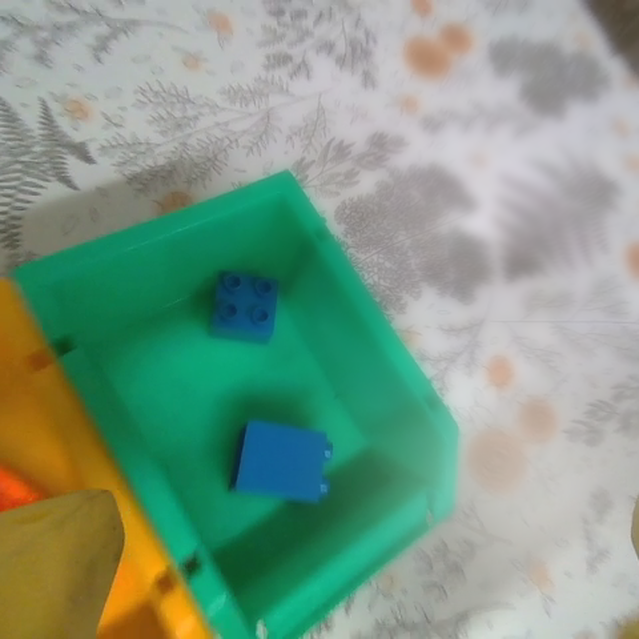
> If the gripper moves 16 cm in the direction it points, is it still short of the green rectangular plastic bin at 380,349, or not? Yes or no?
no
